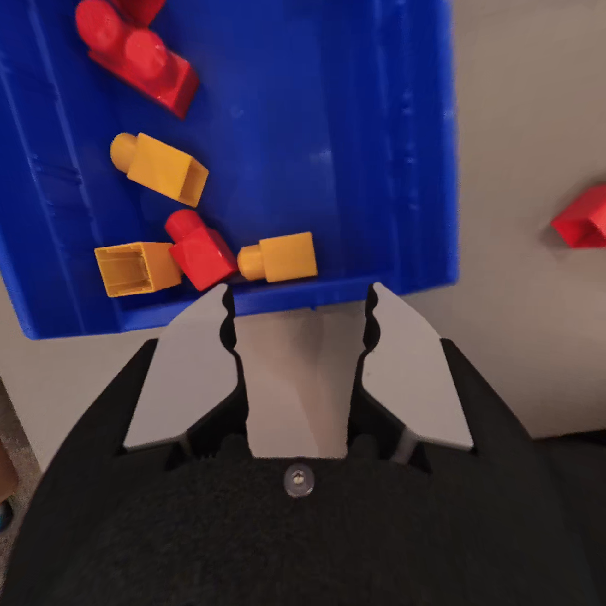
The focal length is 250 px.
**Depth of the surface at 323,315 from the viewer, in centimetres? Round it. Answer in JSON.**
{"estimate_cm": 23}

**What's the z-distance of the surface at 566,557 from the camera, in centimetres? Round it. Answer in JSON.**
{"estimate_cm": 4}

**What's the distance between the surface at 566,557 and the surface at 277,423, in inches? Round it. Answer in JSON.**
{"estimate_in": 9}

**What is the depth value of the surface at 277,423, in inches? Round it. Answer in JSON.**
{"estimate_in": 10}

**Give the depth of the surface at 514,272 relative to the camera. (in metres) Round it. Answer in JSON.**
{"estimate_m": 0.22}

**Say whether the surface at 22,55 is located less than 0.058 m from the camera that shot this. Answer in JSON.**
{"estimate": false}

